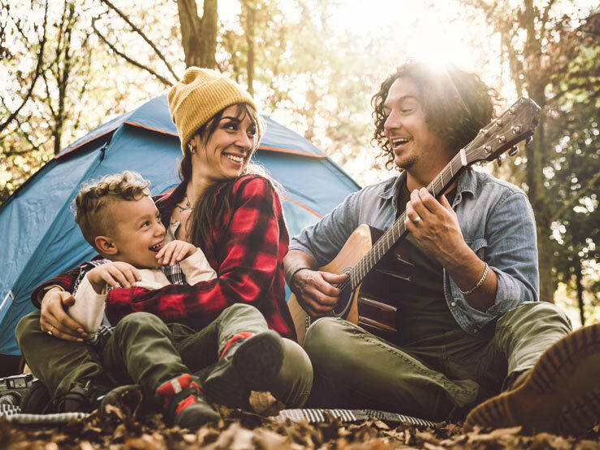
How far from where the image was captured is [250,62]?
5.13 meters

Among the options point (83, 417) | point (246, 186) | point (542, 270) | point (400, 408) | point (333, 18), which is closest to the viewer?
point (83, 417)

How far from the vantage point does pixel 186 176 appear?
2440 millimetres

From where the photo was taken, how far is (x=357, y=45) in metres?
9.88

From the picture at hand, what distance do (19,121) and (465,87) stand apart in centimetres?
356

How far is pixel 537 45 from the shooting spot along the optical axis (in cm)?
491

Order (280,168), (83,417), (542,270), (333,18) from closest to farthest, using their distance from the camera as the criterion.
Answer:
(83,417), (280,168), (542,270), (333,18)

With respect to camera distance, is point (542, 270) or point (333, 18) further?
point (333, 18)

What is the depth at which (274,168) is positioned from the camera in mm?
3582

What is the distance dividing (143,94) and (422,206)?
19.3ft

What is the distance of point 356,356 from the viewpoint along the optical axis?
1.89m

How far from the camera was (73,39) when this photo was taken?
14.2 feet

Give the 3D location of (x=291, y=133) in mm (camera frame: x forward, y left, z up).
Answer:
(3937, 63, 701)

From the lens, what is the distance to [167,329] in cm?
172

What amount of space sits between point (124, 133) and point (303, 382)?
2.21 m

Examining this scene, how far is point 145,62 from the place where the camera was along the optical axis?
628 centimetres

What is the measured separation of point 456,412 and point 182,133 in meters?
1.67

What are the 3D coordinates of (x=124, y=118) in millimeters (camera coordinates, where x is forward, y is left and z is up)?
(3344, 1149, 700)

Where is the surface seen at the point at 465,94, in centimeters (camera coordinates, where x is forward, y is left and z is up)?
(240, -77, 61)

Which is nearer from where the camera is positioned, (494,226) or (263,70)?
(494,226)

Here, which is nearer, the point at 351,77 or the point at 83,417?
the point at 83,417

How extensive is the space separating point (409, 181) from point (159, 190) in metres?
1.43

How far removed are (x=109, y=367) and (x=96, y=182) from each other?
40.6 inches
